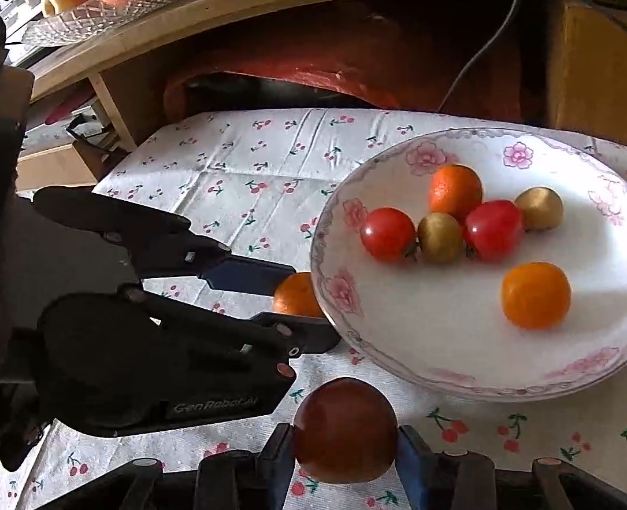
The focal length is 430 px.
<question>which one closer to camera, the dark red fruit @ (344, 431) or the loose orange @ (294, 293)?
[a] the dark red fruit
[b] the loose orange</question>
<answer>a</answer>
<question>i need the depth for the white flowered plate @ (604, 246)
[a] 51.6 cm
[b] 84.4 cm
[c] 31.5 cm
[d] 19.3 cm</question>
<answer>d</answer>
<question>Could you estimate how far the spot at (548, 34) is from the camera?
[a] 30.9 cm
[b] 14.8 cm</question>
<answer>a</answer>
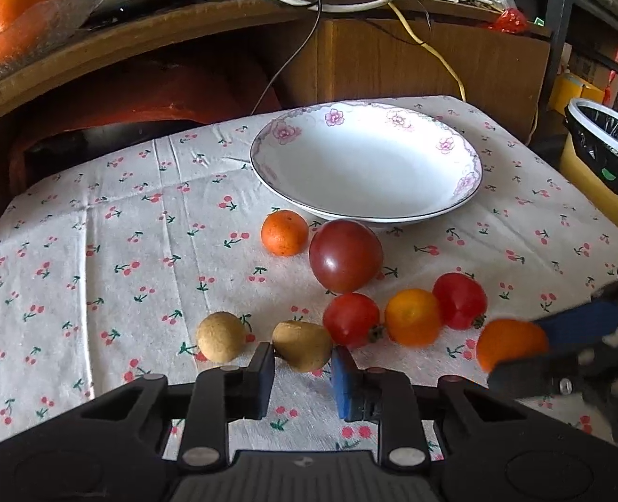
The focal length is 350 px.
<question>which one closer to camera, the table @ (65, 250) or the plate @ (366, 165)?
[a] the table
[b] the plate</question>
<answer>a</answer>
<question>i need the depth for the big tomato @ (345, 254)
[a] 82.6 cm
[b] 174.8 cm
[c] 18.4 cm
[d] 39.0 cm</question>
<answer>c</answer>
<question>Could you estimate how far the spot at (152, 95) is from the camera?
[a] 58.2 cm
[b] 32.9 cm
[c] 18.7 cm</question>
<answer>b</answer>
